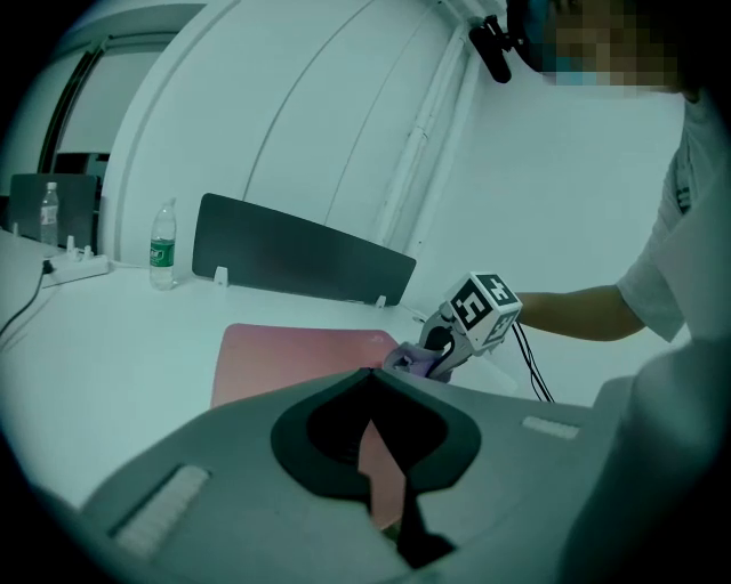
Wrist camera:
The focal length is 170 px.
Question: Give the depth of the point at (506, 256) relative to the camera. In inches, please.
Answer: about 23.5 inches

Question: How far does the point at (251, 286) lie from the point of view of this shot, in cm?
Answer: about 49.3 centimetres

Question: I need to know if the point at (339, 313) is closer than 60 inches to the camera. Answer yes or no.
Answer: yes

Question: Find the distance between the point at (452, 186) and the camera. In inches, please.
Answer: about 29.9 inches

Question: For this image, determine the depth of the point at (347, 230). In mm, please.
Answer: about 700 millimetres

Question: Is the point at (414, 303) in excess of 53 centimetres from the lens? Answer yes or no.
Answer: yes

